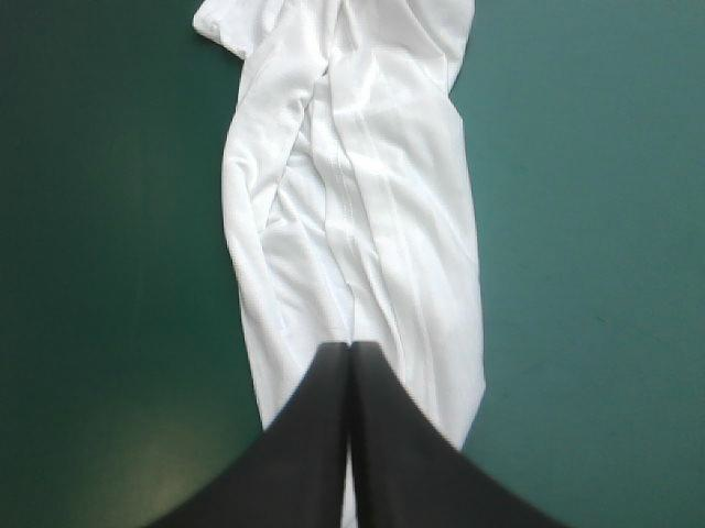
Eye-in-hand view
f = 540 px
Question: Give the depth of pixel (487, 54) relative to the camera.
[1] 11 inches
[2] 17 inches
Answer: [2]

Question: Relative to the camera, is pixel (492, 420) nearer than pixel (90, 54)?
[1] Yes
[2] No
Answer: [1]

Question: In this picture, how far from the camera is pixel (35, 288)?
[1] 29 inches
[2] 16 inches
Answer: [2]

